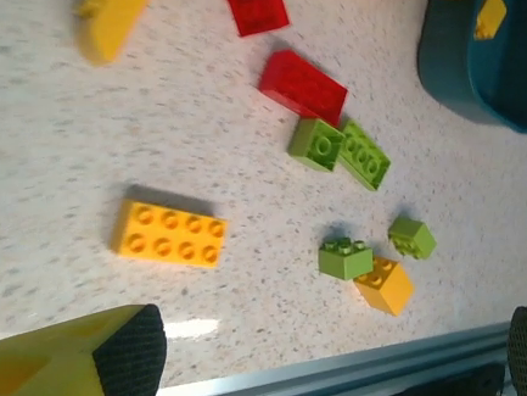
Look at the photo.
Q: Which way do you tap the green brick at (411, 239), right or left in this view, to open the gap between it and the red lego at (290, 81)?
A: Right
Q: If a scanner read the photo column by column starting from the left, which would it reach first: the red lego at (290, 81) or the green brick at (411, 239)?
A: The red lego
Q: Were the photo printed and hung upside down on a wall, which of the green brick at (411, 239) or the red lego at (290, 81) would be seen nearer the floor?
A: The red lego
